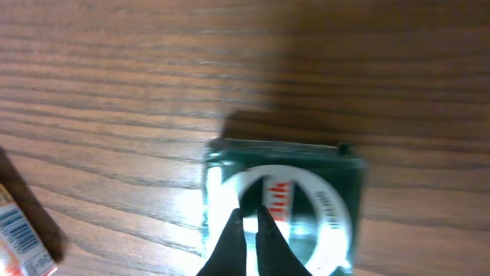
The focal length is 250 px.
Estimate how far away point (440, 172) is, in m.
0.108
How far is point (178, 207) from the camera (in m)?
0.133
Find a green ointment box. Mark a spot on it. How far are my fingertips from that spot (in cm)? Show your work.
Where the fingertips would meet: pixel (242, 228), depth ≈ 9.5 cm
Green ointment box: pixel (300, 179), depth ≈ 9.6 cm
Forward = object depth - fingertip depth = 9.6 - 9.5 = 0.1 cm
Right of the fingertips ≈ 2.2 cm
Down from the fingertips ≈ -1.9 cm
Distance = sqrt(forward^2 + right^2 + down^2) = sqrt(0.1^2 + 2.2^2 + (-1.9)^2) = 2.9 cm
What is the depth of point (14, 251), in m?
0.134
